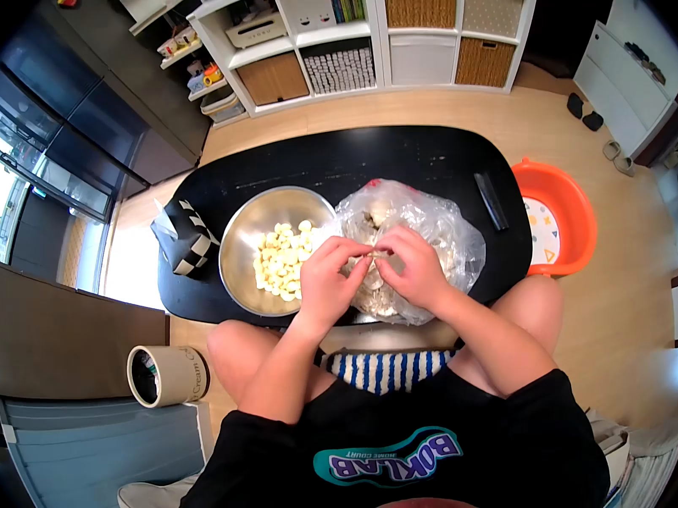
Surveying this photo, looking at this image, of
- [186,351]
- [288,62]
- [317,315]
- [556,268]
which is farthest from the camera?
[288,62]

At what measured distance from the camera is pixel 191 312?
55.3cm

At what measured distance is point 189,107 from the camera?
1.083 metres

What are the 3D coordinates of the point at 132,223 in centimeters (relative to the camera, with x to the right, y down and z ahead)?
(-131.5, -21.2, 126.9)

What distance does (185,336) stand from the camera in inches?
39.51

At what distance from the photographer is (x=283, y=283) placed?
52.3 centimetres

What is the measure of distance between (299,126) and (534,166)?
3.659 ft

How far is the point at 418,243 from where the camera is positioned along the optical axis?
337 mm

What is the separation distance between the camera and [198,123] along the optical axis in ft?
3.920

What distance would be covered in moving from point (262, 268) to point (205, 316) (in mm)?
203

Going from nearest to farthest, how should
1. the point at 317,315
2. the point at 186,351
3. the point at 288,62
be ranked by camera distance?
the point at 317,315
the point at 186,351
the point at 288,62

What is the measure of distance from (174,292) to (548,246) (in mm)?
1115

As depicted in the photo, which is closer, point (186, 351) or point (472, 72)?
point (186, 351)

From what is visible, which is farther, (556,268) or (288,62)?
(288,62)

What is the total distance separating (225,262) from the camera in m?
0.496

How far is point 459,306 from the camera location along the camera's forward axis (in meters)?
0.327

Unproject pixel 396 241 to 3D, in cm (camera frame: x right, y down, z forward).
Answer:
(7.4, -1.6, 33.3)

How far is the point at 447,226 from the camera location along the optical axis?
17.54 inches

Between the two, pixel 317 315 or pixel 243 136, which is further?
pixel 243 136

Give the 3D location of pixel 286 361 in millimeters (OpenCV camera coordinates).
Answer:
(-72, 146, 328)

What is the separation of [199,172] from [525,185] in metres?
1.041

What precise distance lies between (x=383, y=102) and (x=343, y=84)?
0.227 metres

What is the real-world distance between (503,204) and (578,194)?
400 millimetres
